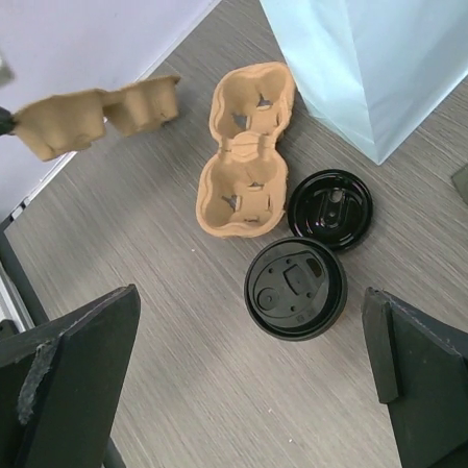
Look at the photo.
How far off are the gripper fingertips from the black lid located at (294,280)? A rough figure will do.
about 19 centimeters
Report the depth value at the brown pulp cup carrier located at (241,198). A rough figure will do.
about 49 centimeters
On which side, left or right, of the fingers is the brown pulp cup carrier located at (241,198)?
left
